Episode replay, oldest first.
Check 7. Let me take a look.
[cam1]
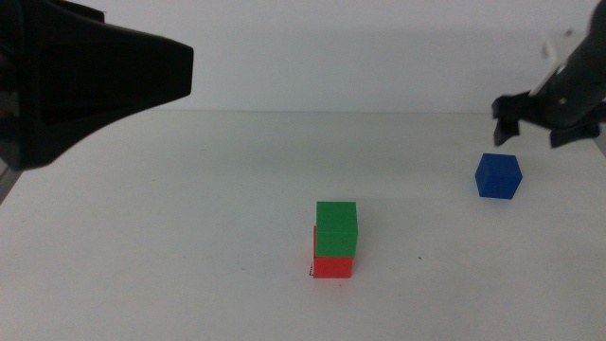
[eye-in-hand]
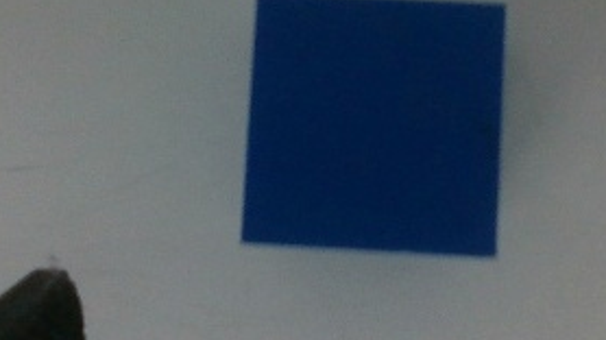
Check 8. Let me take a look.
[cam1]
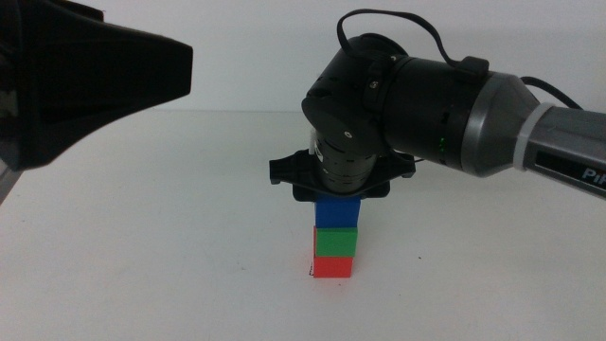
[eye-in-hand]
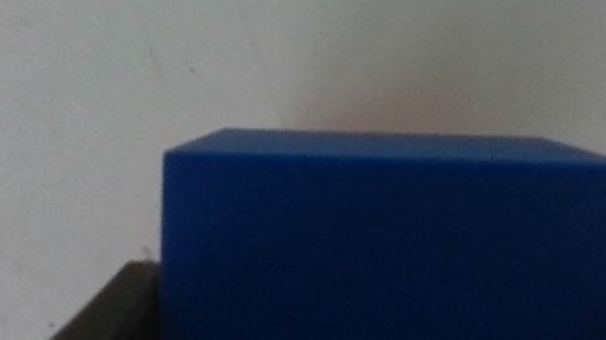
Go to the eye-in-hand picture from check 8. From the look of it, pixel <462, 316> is 117mm from the camera.
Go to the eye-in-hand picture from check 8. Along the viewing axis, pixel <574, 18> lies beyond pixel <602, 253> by 144mm.
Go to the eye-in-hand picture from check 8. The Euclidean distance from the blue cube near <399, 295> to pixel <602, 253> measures 24mm.
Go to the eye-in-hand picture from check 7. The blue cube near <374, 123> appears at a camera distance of 187mm.
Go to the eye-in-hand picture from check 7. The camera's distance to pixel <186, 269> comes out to 244mm.
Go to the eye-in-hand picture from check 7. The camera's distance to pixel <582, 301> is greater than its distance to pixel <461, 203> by 50mm.
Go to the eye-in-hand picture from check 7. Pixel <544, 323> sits 237mm from the camera.
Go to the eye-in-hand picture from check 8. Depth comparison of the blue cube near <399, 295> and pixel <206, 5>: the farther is pixel <206, 5>.
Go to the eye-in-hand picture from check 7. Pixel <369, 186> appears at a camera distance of 187mm.
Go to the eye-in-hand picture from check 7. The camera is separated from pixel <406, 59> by 186mm.
